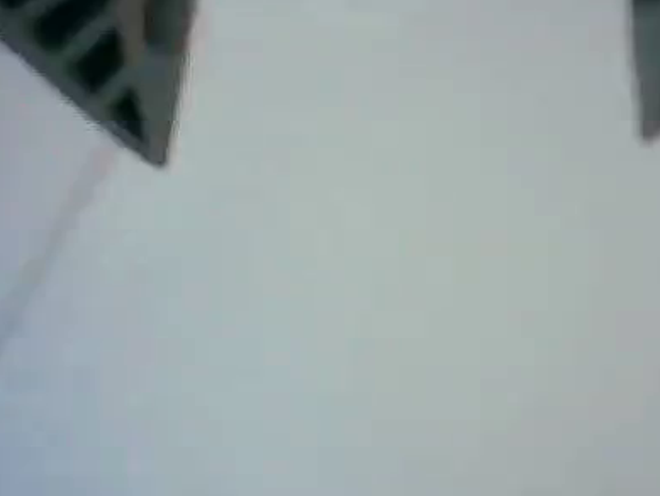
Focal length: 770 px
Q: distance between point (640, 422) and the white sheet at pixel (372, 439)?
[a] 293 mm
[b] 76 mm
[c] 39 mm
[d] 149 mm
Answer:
[b] 76 mm
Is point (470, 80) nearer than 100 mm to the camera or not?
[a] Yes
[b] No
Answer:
[b] No
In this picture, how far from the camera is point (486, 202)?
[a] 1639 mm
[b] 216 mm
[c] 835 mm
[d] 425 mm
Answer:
[b] 216 mm
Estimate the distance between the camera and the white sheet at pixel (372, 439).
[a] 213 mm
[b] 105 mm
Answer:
[a] 213 mm
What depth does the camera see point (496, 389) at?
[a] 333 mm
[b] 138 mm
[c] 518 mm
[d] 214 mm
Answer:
[d] 214 mm
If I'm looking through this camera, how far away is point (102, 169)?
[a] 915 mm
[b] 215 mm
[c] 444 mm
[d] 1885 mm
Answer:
[b] 215 mm
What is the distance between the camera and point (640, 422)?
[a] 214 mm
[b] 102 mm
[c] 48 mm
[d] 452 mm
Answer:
[a] 214 mm
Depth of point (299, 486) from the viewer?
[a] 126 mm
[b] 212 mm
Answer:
[b] 212 mm
